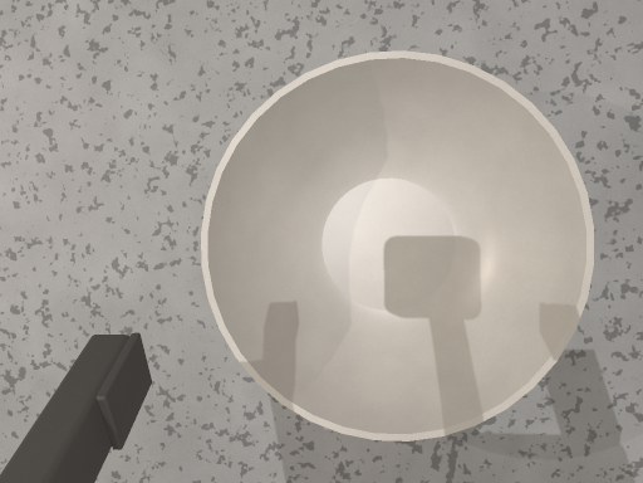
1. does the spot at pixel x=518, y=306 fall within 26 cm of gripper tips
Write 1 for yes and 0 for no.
1
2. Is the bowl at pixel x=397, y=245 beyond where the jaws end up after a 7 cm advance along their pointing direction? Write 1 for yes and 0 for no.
1
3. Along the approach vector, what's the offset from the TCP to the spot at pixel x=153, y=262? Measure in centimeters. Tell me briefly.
15.3 cm from the fingertips.
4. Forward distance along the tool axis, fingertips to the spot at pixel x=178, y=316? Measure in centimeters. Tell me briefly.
About 13.9 cm.
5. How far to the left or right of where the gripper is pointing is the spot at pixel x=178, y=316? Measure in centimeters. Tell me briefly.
Roughly 9.7 cm left.
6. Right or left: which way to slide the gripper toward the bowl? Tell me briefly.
I'd say right.
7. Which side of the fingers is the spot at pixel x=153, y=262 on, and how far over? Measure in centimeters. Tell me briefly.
Estimate: 11.1 cm left.
